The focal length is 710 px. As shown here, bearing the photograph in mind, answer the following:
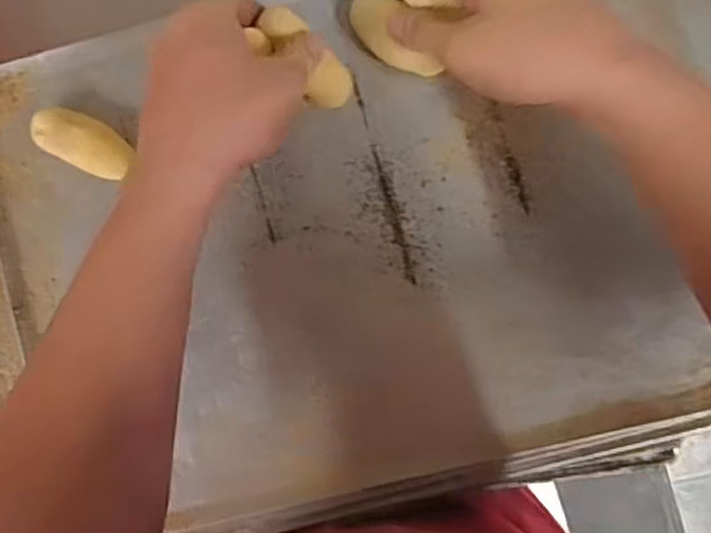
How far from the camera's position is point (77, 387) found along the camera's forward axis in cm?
28.8

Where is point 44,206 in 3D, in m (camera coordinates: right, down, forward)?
(-0.210, -0.040, 0.449)

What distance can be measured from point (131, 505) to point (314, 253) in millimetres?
212

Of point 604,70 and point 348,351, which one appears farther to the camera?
point 348,351

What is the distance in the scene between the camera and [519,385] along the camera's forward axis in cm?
47.8

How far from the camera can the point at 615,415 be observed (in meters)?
0.480

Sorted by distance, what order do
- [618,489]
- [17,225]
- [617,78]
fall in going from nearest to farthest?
[617,78]
[17,225]
[618,489]

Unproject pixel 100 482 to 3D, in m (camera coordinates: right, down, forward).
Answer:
(-0.108, 0.092, 0.289)

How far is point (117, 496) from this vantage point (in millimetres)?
294

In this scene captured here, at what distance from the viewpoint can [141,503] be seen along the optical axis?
1.007ft

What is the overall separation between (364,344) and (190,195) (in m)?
0.184

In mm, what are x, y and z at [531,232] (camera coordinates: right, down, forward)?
(107, -22, 477)

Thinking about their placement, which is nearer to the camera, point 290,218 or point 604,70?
point 604,70

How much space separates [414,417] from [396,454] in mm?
26

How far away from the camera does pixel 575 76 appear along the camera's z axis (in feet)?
1.230

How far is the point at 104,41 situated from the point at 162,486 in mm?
293

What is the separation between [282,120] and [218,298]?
145 millimetres

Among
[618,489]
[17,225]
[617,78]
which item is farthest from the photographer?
[618,489]

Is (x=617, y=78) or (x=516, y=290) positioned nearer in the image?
(x=617, y=78)

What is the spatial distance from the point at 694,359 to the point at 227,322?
285 mm

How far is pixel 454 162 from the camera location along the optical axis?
18.60 inches

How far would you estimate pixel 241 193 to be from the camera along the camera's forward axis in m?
0.460

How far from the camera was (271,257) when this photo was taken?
1.520 ft
